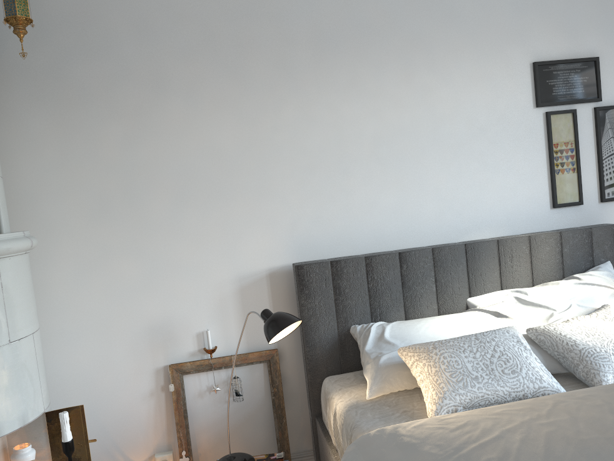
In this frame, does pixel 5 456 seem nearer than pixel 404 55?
Yes

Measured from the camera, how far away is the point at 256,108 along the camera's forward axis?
2.68 m

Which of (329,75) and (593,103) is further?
(593,103)

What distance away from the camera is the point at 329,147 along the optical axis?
9.00ft

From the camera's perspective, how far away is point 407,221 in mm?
2822

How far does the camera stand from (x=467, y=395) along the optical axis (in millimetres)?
1954

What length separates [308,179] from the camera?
2732mm

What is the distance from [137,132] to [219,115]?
1.27ft

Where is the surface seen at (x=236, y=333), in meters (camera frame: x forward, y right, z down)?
(2.71, -0.35, 0.50)

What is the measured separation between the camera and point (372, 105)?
2.77m

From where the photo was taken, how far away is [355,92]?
2.75 meters

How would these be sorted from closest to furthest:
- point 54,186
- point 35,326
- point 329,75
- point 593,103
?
point 35,326 < point 54,186 < point 329,75 < point 593,103

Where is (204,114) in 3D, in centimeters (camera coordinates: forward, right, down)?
(264, -49, -55)

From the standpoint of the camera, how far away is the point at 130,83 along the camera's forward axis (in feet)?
8.48

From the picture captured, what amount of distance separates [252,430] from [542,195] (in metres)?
1.92

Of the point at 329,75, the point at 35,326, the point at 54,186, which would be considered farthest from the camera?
the point at 329,75

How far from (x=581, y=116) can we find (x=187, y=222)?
2113mm

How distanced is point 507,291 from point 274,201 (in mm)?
1222

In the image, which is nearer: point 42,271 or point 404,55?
point 42,271

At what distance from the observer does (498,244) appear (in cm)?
273

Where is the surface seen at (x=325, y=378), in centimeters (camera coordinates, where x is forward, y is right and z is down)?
(256, 9, 69)

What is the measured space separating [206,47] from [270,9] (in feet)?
1.18

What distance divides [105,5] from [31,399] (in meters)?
1.74
